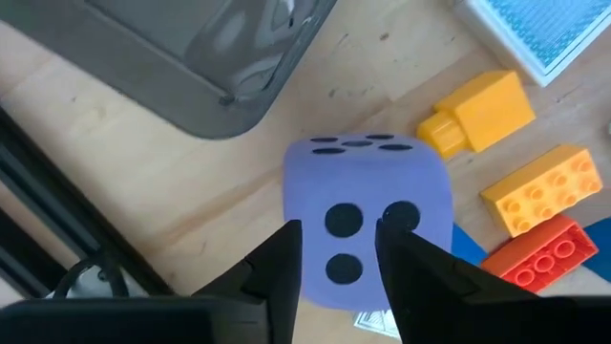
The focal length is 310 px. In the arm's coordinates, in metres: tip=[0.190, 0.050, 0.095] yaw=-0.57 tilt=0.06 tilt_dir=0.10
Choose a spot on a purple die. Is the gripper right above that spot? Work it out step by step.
Purple die: pixel (368, 215)
Where the gripper would land: (329, 205)
Error right in the picture: about 0.016 m
Error up in the picture: about -0.005 m
Picture right, in the arm's axes = (cos(yaw), sin(yaw)) = (cos(-0.57), sin(-0.57)) = (0.842, -0.540)
Picture up, in the arm's axes = (-sin(yaw), cos(yaw)) = (0.540, 0.842)
Move = error right * picture right + error up * picture up = 0.016 * (0.842, -0.540) + (-0.005) * (0.540, 0.842) = (0.011, -0.013) m
New position = tip + move = (0.190, 0.050) + (0.011, -0.013) = (0.201, 0.037) m
Distance to move = sqrt(0.011^2 + (-0.013)^2) = 0.017 m
Lined up (within 0.02 m)? 0.017 < 0.02, so yes
